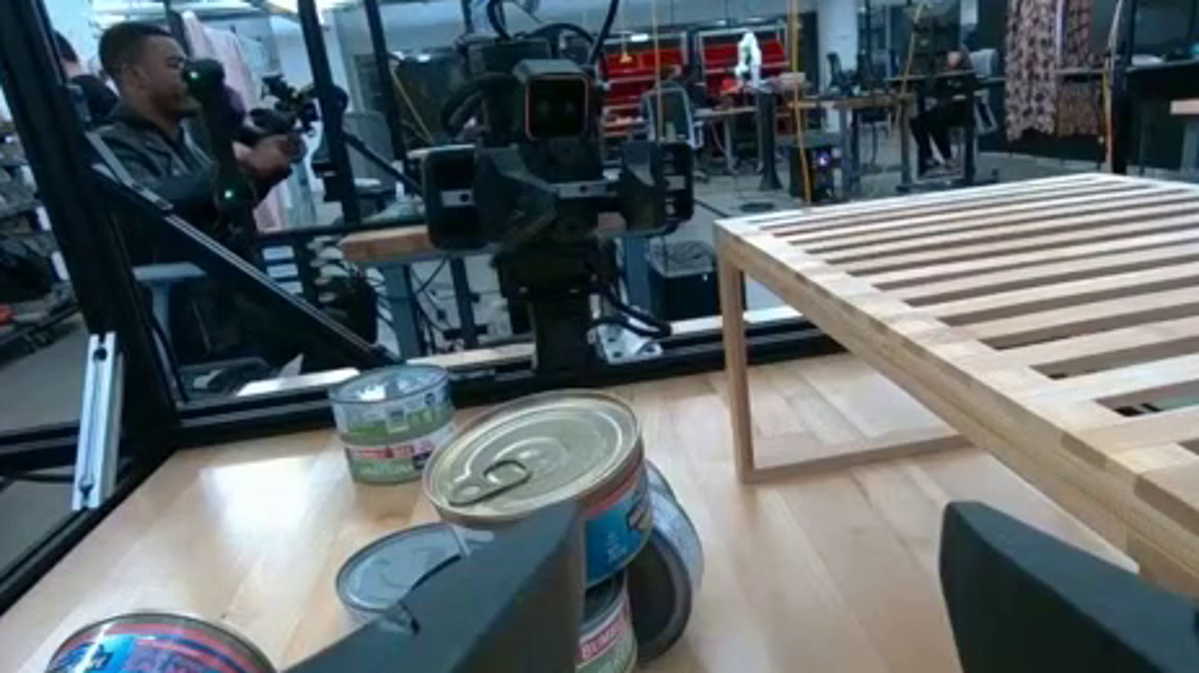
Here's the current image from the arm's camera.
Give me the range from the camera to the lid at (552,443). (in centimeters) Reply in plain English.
In this image, the depth of the lid at (552,443) is roughly 32.8 centimeters.
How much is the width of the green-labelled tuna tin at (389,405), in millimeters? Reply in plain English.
The green-labelled tuna tin at (389,405) is approximately 79 millimeters in width.
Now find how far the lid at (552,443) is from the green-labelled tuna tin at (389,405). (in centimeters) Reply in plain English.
In the real scene, the green-labelled tuna tin at (389,405) and the lid at (552,443) are separated by 30.9 centimeters, point to point.
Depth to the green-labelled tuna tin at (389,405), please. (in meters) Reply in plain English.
Seen from the camera, the green-labelled tuna tin at (389,405) lies at a depth of 0.596 meters.
